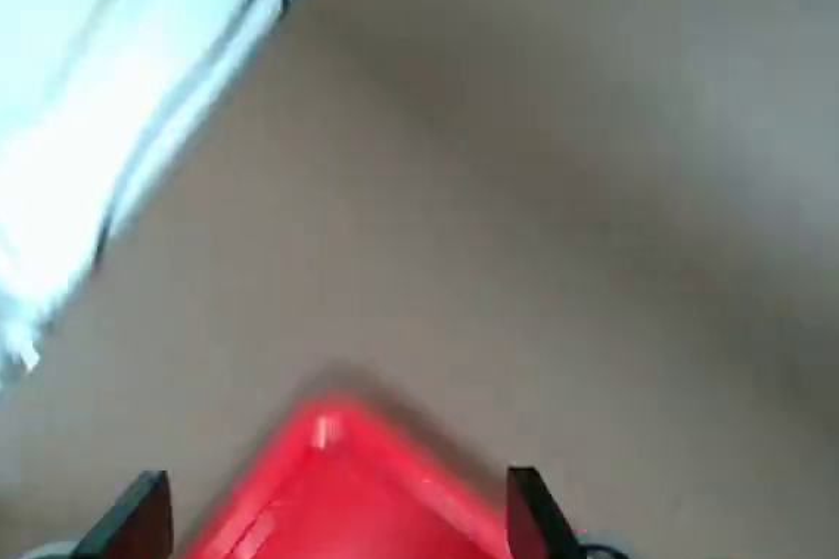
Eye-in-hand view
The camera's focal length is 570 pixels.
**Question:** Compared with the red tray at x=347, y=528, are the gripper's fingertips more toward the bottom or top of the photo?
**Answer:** top

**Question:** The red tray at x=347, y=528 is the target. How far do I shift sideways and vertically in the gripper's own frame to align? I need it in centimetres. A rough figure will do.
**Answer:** left 1 centimeter; down 15 centimeters

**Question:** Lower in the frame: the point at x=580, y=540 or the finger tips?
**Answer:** the point at x=580, y=540

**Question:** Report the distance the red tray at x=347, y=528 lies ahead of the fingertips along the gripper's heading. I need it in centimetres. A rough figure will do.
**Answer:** about 22 centimeters

